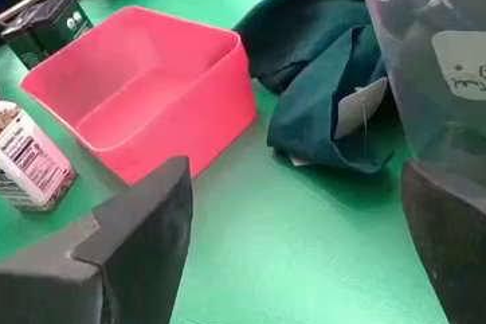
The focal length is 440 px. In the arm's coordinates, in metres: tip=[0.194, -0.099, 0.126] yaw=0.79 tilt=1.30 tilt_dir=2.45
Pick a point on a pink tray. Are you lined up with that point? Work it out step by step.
Pink tray: pixel (142, 86)
Where the gripper would land if it went straight down: below the image
Offset right in the image ≈ -0.170 m
Offset up in the image ≈ 0.271 m
Image right, in the arm's axes = (cos(yaw), sin(yaw)) = (cos(0.79), sin(0.79)) = (0.704, 0.710)
Image up, in the arm's axes = (-sin(yaw), cos(yaw)) = (-0.710, 0.704)
Move = offset right · image right + offset up · image up = -0.170 · (0.704, 0.710) + 0.271 · (-0.710, 0.704) = (-0.312, 0.070) m
New position = tip + move = (0.194, -0.099) + (-0.312, 0.070) = (-0.118, -0.029) m
Length of the move = √((-0.312)² + 0.070²) = 0.320 m
Lined up (within 0.02 m)? 0.320 ≥ 0.02, so no
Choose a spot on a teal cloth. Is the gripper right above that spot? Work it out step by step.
Teal cloth: pixel (308, 32)
Where the gripper would land if it went straight down: below the image
Offset right in the image ≈ 0.002 m
Offset up in the image ≈ 0.194 m
Image right, in the arm's axes = (cos(yaw), sin(yaw)) = (cos(0.79), sin(0.79)) = (0.704, 0.710)
Image up, in the arm's axes = (-sin(yaw), cos(yaw)) = (-0.710, 0.704)
Move = offset right · image right + offset up · image up = 0.002 · (0.704, 0.710) + 0.194 · (-0.710, 0.704) = (-0.136, 0.138) m
New position = tip + move = (0.194, -0.099) + (-0.136, 0.138) = (0.058, 0.039) m
Length of the move = √((-0.136)² + 0.138²) = 0.194 m
Lined up (within 0.02 m)? 0.194 ≥ 0.02, so no
